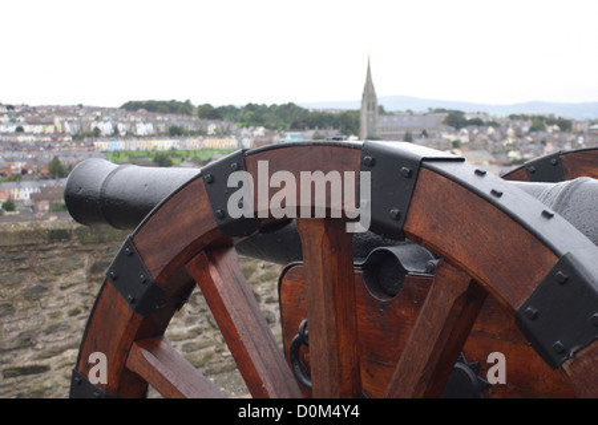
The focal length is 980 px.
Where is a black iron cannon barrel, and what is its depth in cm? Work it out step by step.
Position in the image: (118, 191)
Edges: (64, 198), (198, 173)
Size in pixels = √((198 - 64)² + (198 - 173)²) = 136 px
Real size ≈ 65.0 cm
Depth = focal length × real size / size in pixels = 980 × 65.0 / 136 = 468.4 cm
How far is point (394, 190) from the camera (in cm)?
354.0
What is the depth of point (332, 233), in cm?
373.5
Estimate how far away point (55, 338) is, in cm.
670.9
